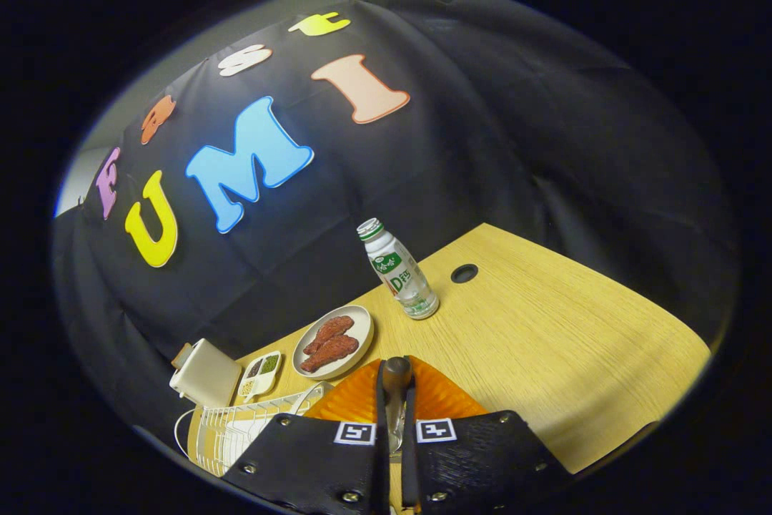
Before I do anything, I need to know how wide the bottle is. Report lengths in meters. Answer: Probably around 0.060 m.
